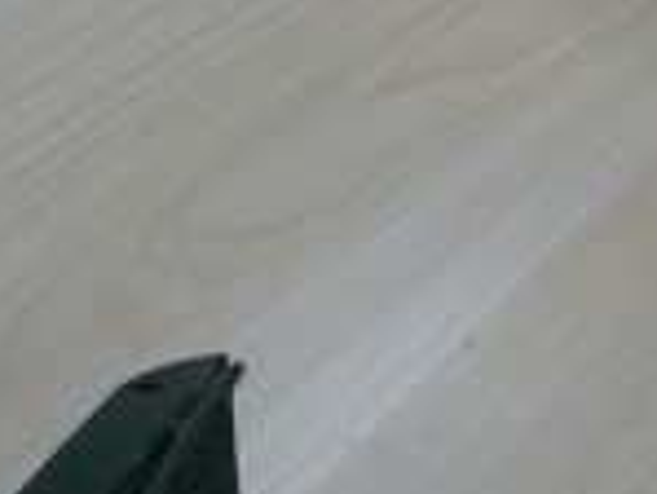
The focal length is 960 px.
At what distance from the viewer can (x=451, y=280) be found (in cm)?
23.3

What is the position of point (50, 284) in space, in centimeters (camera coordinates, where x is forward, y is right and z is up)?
(23.0, -6.2, -0.9)

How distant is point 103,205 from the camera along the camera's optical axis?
0.245 metres

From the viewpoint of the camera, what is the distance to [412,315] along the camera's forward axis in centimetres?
22.7

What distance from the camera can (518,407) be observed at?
0.211 m

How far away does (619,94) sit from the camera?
27.6 centimetres

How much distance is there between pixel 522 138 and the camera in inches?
10.38

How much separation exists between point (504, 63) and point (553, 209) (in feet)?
0.183

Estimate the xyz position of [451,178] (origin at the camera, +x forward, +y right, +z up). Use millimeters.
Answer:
(254, 33, 18)

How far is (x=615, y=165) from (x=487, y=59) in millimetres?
51

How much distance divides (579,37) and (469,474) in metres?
0.151

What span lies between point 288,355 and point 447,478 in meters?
0.046

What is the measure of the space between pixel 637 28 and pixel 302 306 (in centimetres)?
14.6

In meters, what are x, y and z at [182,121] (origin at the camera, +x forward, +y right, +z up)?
(0.264, -0.037, 0.032)

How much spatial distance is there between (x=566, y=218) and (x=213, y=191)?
0.090m

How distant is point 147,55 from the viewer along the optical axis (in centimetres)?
27.8

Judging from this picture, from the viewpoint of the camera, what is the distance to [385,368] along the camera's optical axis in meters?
0.218

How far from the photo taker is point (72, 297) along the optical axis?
0.228m
